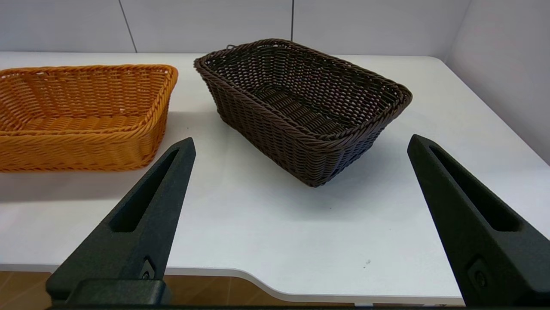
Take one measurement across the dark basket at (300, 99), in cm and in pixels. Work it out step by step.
Actual size ~ 18.2 cm
Opposite edges: (252, 144), (325, 53)
Size in the image = sqrt((325 - 252)**2 + (144 - 53)**2) = 117 px
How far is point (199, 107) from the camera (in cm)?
49.7
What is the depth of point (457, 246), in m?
0.09
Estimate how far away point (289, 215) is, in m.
0.31
